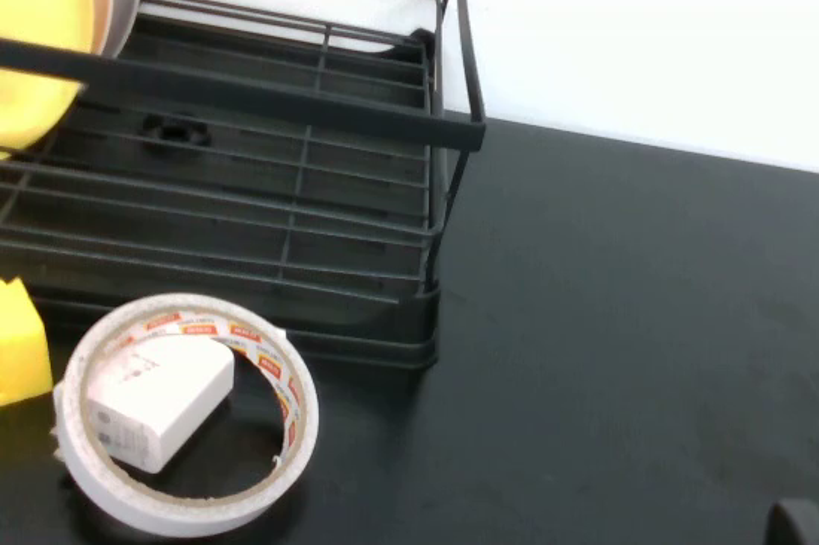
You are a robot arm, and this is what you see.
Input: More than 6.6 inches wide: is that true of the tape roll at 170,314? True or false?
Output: False
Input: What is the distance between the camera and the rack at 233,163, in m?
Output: 0.52 metres
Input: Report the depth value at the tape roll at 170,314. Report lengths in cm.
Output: 37 centimetres
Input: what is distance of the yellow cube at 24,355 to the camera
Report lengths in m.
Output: 0.36 metres
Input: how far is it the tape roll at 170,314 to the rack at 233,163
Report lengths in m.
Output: 0.18 metres
